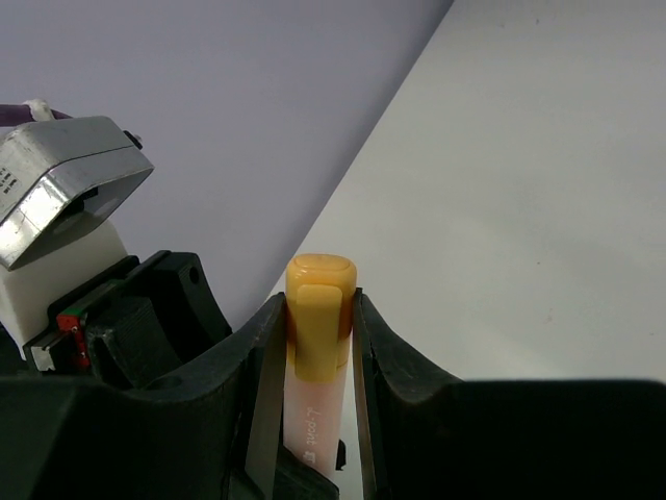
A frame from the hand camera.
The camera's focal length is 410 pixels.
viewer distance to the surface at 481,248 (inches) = 14
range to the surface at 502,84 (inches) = 17
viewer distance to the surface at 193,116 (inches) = 20
